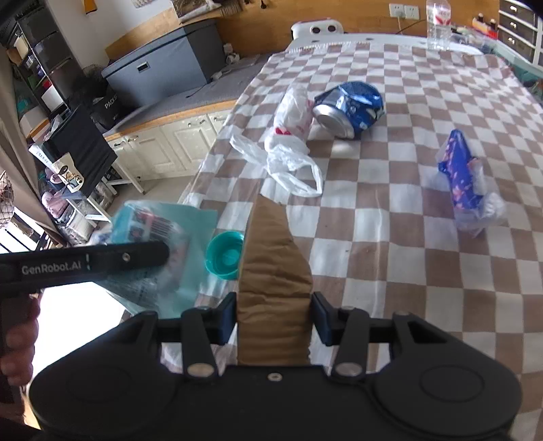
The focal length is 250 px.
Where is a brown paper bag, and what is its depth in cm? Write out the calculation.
Pixel: (273, 271)
Opposite edges: (237, 279), (312, 281)
Apparent span = √((312 − 237)² + (281 − 279)²) = 75 px
Actual span ≈ 3.7 cm
Distance = focal length × actual span ÷ apparent span = 250 × 3.7 ÷ 75 = 12.3 cm
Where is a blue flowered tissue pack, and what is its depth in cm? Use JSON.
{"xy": [463, 176], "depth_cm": 16.9}
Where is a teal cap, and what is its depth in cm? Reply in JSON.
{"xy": [225, 255], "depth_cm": 25.2}
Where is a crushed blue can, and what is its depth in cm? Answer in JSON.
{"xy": [350, 109], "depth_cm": 28.0}
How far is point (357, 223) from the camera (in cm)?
23.9
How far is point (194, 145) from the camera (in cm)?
130.2
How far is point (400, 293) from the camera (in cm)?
19.2
